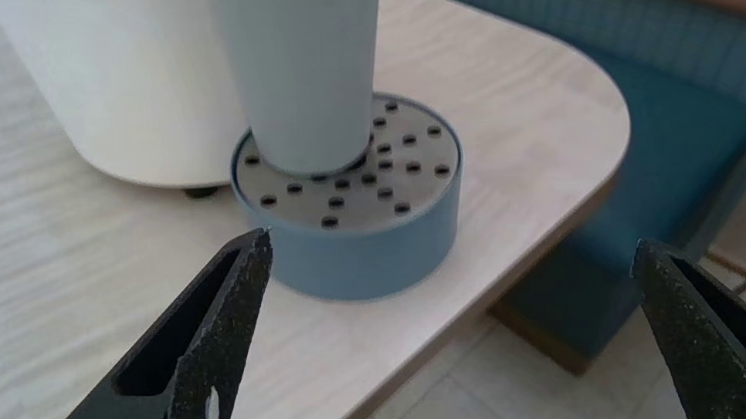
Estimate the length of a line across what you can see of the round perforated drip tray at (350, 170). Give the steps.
Actual span ≈ 11.7 cm
Edges: (246, 203), (455, 138)
Span in pixels = √((455 - 246)² + (203 - 138)²) = 219 px
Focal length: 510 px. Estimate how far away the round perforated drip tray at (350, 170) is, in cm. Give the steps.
Distance = focal length · actual span / span in pixels = 510 · 11.7 / 219 = 27.2 cm
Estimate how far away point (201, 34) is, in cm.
24.7
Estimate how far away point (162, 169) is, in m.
0.30
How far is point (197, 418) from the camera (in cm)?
8.7
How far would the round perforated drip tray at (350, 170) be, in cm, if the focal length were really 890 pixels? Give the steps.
Distance = focal length · actual span / span in pixels = 890 · 11.7 / 219 = 47.5 cm
